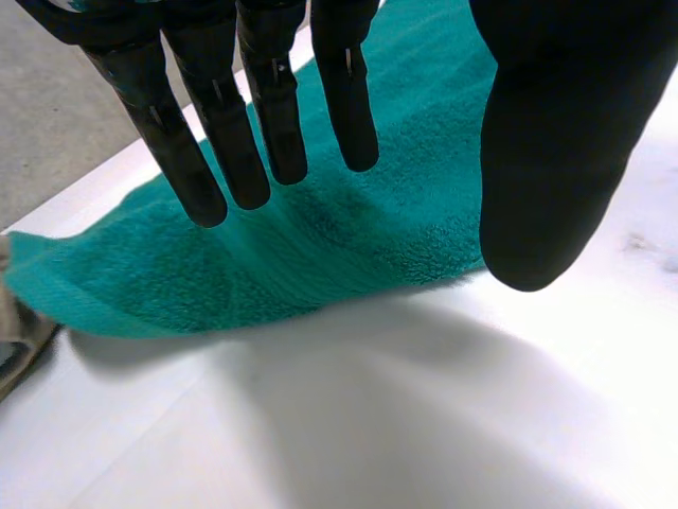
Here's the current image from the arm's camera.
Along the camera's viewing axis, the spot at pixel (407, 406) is 6 inches out.
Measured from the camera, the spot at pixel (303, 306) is 7 inches away.
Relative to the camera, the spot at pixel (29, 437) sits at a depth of 8 inches.
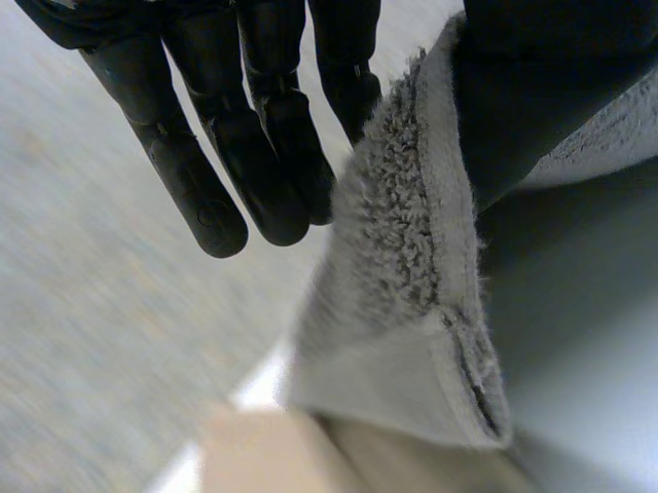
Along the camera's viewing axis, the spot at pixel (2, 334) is 18 inches out.
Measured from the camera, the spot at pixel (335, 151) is 24 inches away.
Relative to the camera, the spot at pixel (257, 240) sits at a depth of 22 inches.
